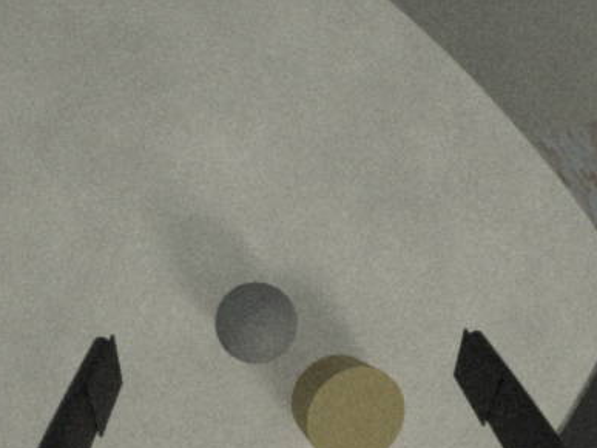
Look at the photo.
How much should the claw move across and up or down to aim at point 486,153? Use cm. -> right: 13.9; up: 3.4
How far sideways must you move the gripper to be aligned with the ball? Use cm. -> left: 1.0
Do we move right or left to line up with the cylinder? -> right
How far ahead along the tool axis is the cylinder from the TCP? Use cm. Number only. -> 6.6
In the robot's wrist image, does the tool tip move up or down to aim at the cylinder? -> down
